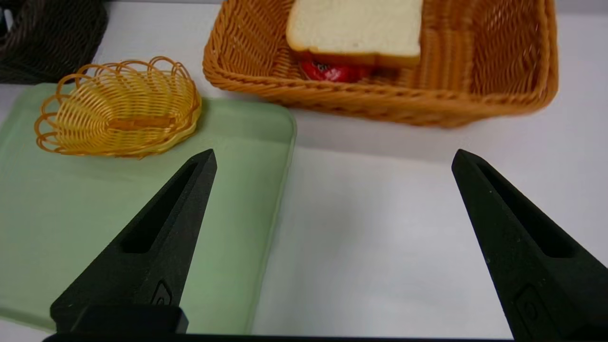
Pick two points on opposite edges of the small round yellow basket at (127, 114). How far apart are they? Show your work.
True size ≈ 18.0 cm
Edge pixels: (37, 120), (201, 101)
Size in the image = √((201 - 37)² + (120 - 101)²) = 165 px
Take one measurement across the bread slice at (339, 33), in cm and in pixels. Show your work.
True size ≈ 13.1 cm
Edge pixels: (286, 33), (420, 33)
Size in the image = 420 - 286 = 134 px
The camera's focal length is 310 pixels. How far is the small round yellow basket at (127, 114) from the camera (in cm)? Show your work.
Distance from the camera = focal length · true size / size in the image = 310 · 18.0 / 165 = 33.8 cm
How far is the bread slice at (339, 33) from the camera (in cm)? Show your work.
Distance from the camera = focal length · true size / size in the image = 310 · 13.1 / 134 = 30.3 cm
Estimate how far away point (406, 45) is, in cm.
28.0
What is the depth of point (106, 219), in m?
0.329
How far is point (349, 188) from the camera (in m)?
0.308
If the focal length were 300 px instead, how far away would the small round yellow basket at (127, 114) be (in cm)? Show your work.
Distance from the camera = focal length · true size / size in the image = 300 · 18.0 / 165 = 32.7 cm
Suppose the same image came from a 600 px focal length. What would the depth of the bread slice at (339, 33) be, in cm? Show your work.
Distance from the camera = focal length · true size / size in the image = 600 · 13.1 / 134 = 58.7 cm
